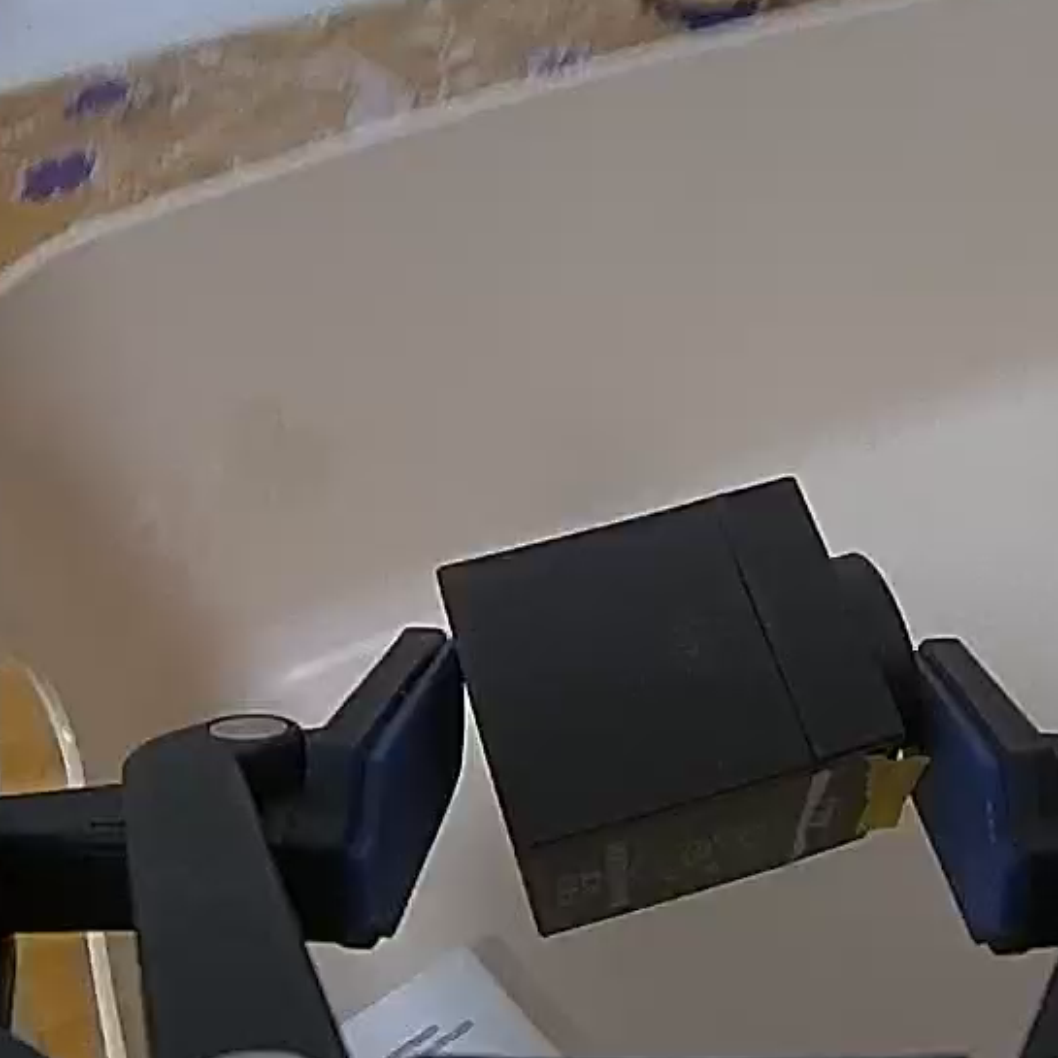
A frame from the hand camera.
What gripper opening do I need for the black box?
(A) 2.7 cm
(B) 4.2 cm

B

Okay, the bin versus the black box: which one's closer to the camera?
(A) the black box
(B) the bin

A

